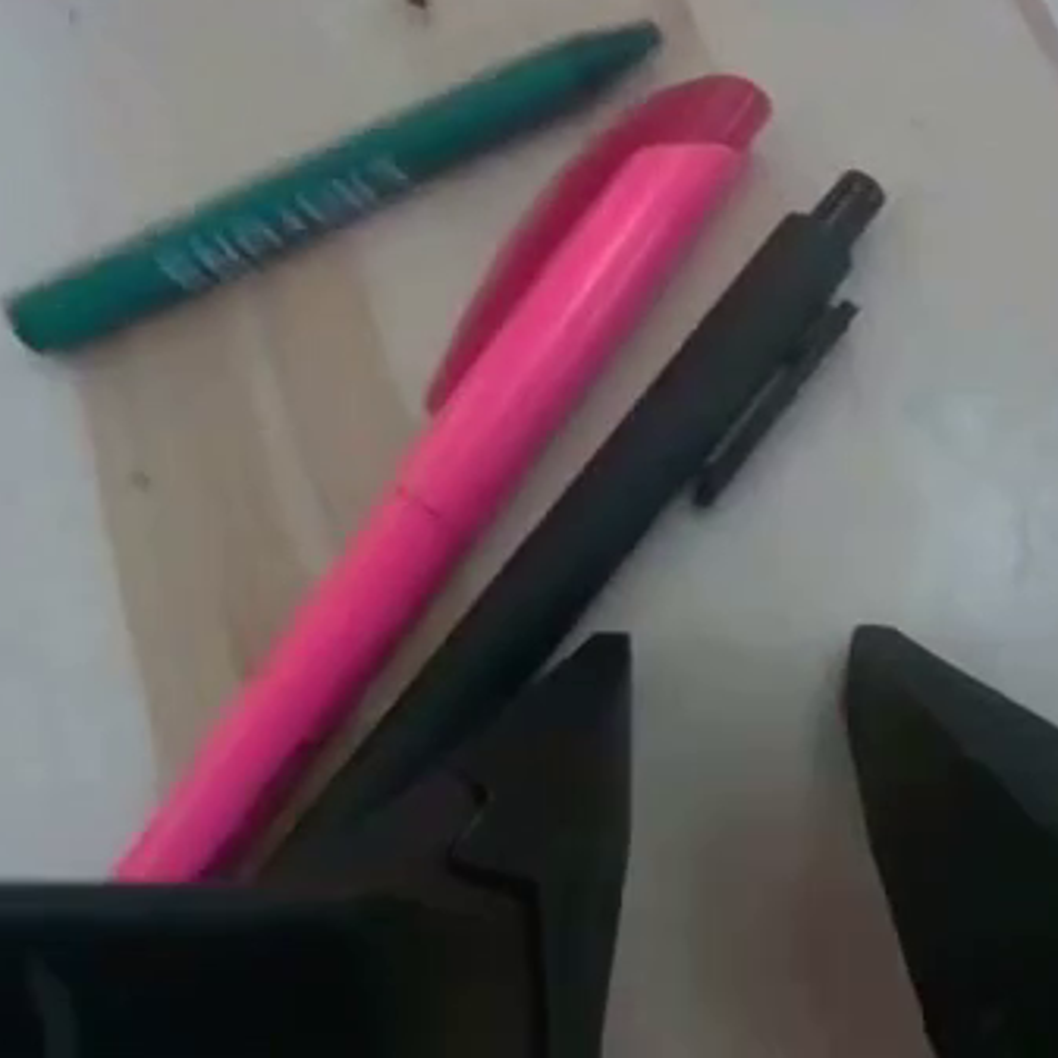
Q: Measure the straight-line distance from the pink pen @ column 463, row 463 to the black pen @ column 648, row 447. Answer in meters. Tell me briefly.
A: That's roughly 0.020 meters.
Q: how long the green pen @ column 318, row 186 in real life
Answer in meters. Tell me briefly.
A: Probably 0.087 meters.
